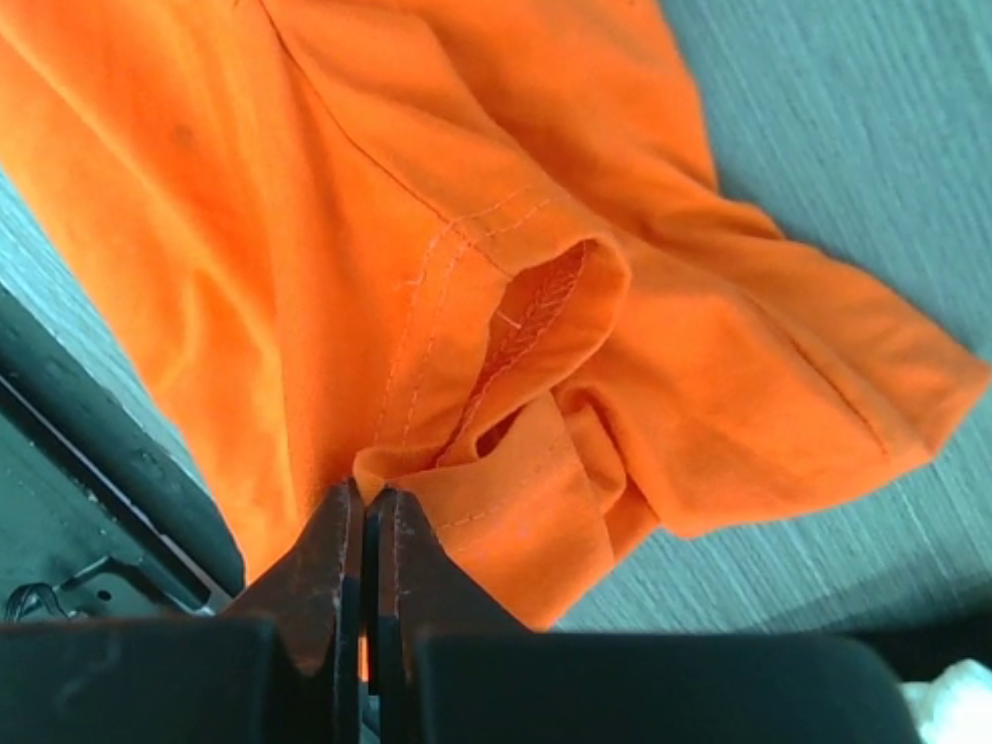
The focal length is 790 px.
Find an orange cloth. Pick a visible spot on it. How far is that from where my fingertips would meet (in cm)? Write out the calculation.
Where the fingertips would meet: pixel (376, 502), depth ≈ 14.9 cm
Orange cloth: pixel (373, 181), depth ≈ 18.8 cm
Forward = object depth - fingertip depth = 18.8 - 14.9 = 3.9 cm
Right of the fingertips ≈ -0.2 cm
Down from the fingertips ≈ -7.2 cm
Total distance = sqrt(forward^2 + right^2 + down^2) = sqrt(3.9^2 + (-0.2)^2 + (-7.2)^2) = 8.2 cm
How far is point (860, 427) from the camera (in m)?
0.23
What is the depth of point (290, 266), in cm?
18.2
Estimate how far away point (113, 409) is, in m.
0.32
